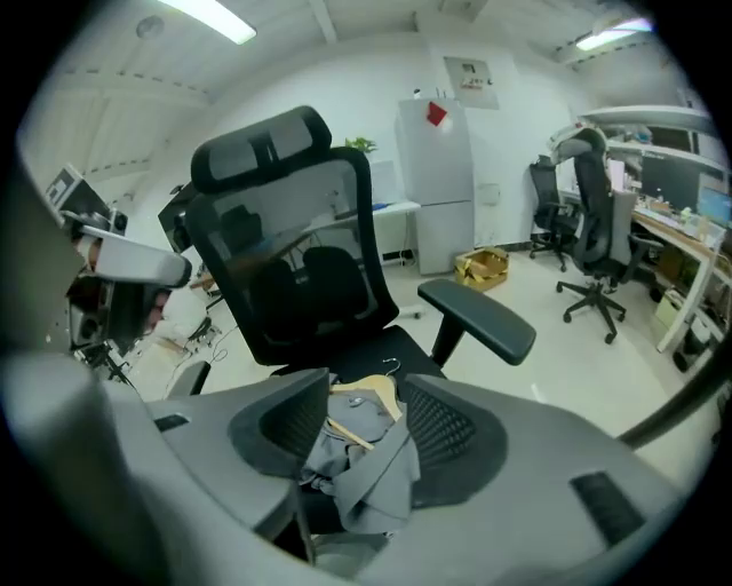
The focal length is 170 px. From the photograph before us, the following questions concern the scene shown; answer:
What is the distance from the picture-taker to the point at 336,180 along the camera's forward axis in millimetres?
416

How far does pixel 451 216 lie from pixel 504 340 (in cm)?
134.1

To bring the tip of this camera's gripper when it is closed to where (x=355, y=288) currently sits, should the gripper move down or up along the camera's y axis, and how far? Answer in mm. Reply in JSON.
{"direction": "up", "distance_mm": 58}

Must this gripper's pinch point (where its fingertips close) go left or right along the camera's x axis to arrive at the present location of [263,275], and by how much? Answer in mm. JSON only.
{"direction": "left", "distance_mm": 270}

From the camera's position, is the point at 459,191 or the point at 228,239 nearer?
the point at 228,239

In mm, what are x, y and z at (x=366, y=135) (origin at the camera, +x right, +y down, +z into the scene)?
(-10, -1484, 1322)

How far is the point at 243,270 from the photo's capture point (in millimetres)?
398

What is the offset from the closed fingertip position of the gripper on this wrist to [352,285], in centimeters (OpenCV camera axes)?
(-3.5, -6.8, 38.3)

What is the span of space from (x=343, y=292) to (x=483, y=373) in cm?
85.9

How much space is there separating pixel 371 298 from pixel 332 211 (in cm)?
27.1

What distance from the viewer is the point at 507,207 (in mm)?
1404

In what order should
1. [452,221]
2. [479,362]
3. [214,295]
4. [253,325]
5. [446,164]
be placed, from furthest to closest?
1. [214,295]
2. [452,221]
3. [446,164]
4. [479,362]
5. [253,325]

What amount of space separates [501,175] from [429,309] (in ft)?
5.03

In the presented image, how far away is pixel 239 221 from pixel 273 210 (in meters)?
0.10

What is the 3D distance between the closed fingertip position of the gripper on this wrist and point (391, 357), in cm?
38.6

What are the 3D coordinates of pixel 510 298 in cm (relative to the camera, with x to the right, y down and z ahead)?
(108.8, 5.7, 109.2)

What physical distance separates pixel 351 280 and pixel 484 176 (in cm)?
176.9

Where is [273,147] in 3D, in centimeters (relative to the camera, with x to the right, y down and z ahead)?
(-24.7, -37.9, 34.3)

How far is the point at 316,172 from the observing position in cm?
40.0

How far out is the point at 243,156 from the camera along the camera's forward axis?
0.33m

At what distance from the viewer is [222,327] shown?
1.68 m

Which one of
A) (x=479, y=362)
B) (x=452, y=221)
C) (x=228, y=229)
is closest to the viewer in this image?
(x=228, y=229)

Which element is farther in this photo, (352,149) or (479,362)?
(479,362)

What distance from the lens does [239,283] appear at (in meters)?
0.40

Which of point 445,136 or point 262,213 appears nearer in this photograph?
point 262,213

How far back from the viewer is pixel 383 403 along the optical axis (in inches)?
12.12

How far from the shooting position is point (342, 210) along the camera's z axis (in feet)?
1.44
